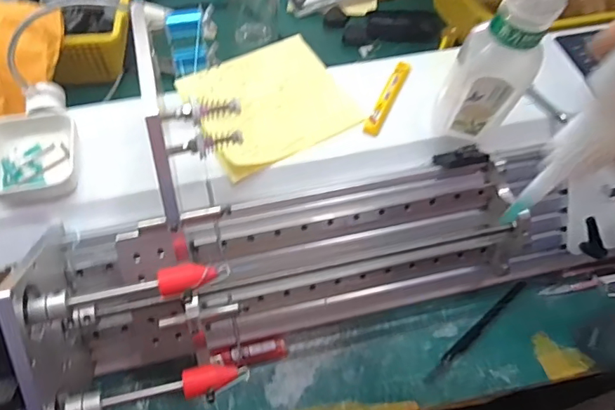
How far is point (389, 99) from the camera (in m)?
0.483
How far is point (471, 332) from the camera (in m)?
0.484
